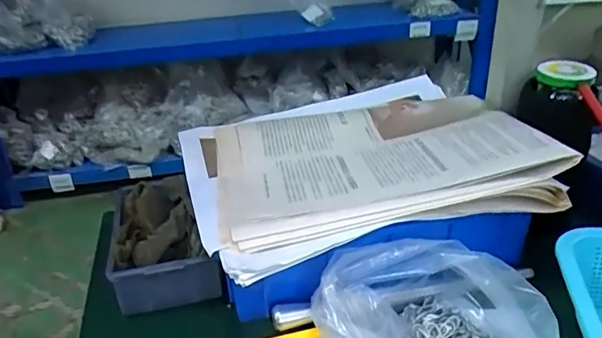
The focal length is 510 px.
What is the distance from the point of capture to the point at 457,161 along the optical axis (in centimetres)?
41.1

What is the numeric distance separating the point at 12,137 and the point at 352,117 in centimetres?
258.6

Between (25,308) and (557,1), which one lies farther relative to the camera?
(25,308)

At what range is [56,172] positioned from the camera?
2.515 m

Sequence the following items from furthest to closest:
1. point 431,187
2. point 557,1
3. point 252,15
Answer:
point 252,15 > point 557,1 > point 431,187

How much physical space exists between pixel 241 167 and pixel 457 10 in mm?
1397

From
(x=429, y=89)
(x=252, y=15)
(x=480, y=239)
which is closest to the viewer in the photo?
(x=480, y=239)

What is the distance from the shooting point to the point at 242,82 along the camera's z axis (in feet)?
6.299

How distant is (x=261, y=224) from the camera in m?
0.376

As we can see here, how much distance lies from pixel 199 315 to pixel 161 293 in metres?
0.039

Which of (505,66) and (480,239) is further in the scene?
(505,66)

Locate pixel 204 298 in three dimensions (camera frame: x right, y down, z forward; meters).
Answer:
(-0.088, 0.118, 0.461)

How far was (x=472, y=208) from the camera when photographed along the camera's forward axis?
39.6 cm

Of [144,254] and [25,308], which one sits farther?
[25,308]

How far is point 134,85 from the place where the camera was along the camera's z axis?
2.433m

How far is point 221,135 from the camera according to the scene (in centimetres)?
54.7

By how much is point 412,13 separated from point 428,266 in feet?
4.603

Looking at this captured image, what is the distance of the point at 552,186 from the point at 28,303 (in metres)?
1.719

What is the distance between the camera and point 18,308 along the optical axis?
1.605m

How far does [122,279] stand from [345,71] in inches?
60.64

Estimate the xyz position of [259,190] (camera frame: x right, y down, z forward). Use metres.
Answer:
(-0.036, 0.018, 0.435)

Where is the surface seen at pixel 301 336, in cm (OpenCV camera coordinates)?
(0.0, 13.8, 41.6)

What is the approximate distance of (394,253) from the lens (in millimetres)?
397
